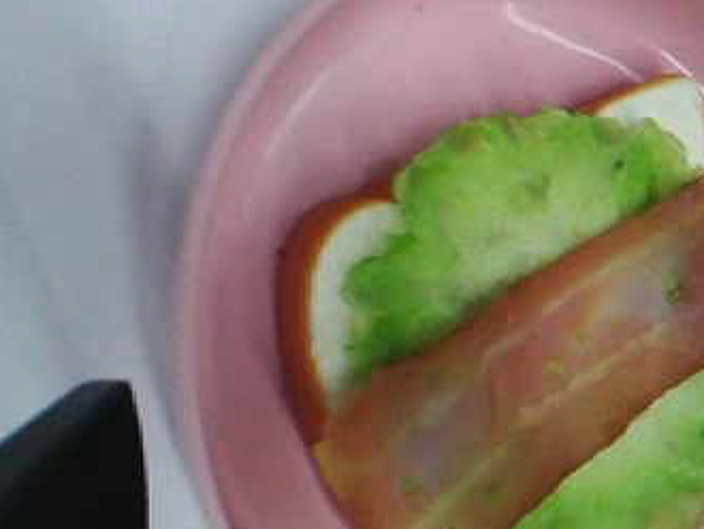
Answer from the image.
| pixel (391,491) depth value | 23 centimeters |
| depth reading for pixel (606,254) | 25 centimeters |
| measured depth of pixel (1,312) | 24 centimeters |
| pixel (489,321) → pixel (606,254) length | 4 centimeters |
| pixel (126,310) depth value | 24 centimeters |
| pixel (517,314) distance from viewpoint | 24 centimeters |
